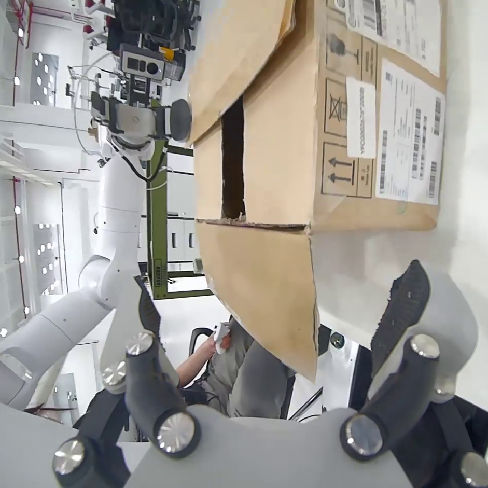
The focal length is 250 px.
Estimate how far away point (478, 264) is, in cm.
20.8
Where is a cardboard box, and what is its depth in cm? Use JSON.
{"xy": [326, 137], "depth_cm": 15.6}
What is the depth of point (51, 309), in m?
0.454
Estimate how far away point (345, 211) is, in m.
0.173
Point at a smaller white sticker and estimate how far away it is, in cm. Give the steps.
Pixel: (361, 95)
Opposite edges: (360, 81), (360, 157)
Size in pixels = 157 - 81 = 76 px
Actual size ≈ 5.0 cm
Depth = focal length · actual size / size in pixels = 250 · 5.0 / 76 = 16.4 cm
